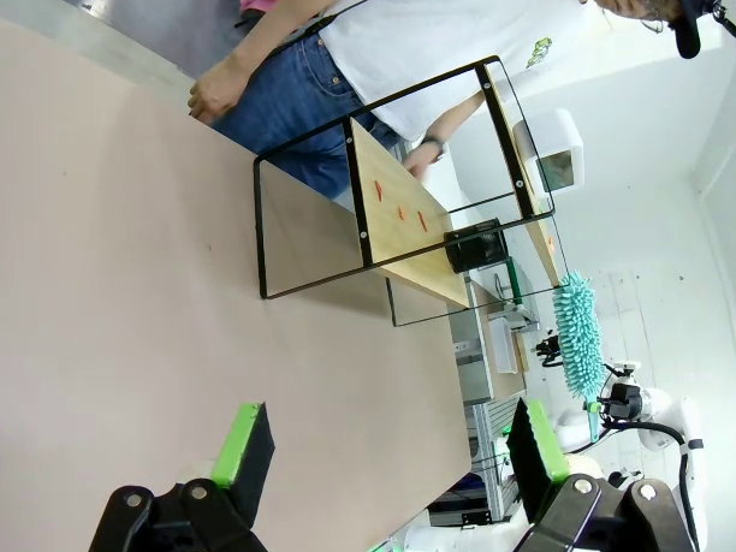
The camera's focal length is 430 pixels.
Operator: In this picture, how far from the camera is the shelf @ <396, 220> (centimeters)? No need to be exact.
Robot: 58 centimeters from the camera.
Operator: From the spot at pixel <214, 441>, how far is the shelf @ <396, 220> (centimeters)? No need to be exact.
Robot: ~36 centimeters
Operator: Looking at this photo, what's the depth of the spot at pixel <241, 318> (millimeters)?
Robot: It's about 508 millimeters away.
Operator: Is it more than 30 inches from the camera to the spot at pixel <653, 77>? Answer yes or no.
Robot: Yes
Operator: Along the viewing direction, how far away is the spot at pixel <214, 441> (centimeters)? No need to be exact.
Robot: Looks like 41 centimeters.
